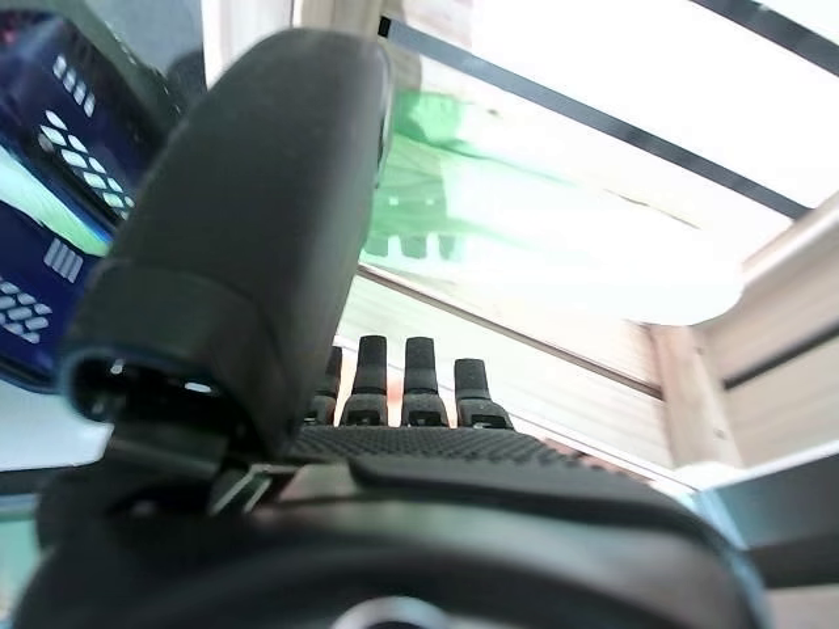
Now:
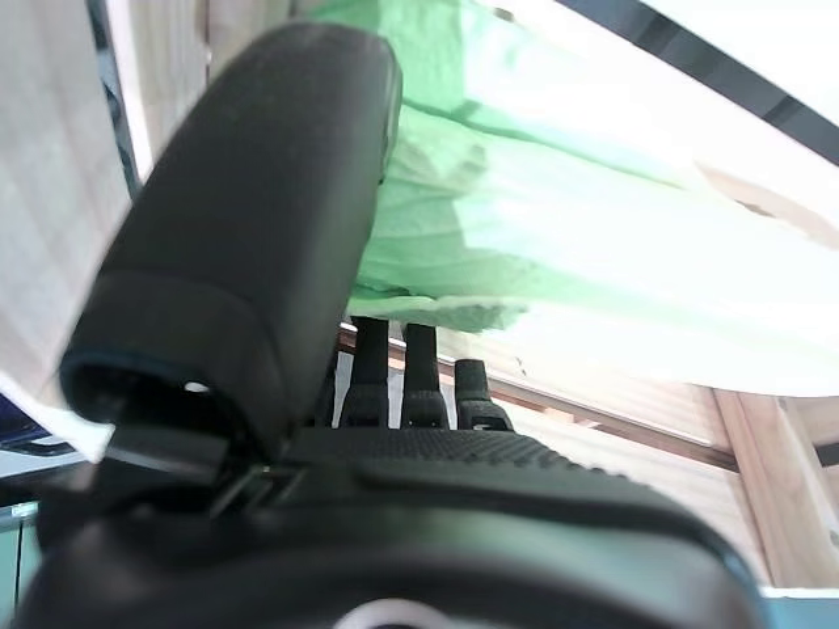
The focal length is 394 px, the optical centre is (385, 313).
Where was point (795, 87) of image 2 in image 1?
[647, 116]
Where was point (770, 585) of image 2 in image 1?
[676, 474]
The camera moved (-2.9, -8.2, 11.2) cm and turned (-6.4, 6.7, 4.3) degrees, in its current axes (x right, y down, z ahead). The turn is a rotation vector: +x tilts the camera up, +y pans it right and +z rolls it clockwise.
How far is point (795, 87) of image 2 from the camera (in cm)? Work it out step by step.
Match in image 1: (647, 116)
Lens distortion: small
With the camera's turn undone = (647, 116) rotated by (6.4, -6.7, -4.3) degrees = (583, 55)
Shift in x = 583 − 795 = -212 px
Pixels from centre = 583 − 385 = 198 px
Depth = (focal length × move right − pixels from centre × move ahead) ÷ shift = (394 × (-2.9) − 198 × 11.2) ÷ (-212) = (-1142.6 − 2217.6) ÷ (-212) = -3360.2 ÷ (-212) = 15.8 cm
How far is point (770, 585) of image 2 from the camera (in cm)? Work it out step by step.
Match in image 1: (676, 474)
Lens distortion: small
With the camera's turn undone = (676, 474) rotated by (6.4, -6.7, -4.3) degrees = (610, 397)
Shift in y = 397 − 585 = -188 px
Pixels from centre = 397 − 313 = 84 px
Depth = (focal length × move down − pixels from centre × move ahead) ÷ shift = (394 × (-8.2) − 84 × 11.2) ÷ (-188) = (-3230.8 − 940.8) ÷ (-188) = -4171.6 ÷ (-188) = 22.2 cm
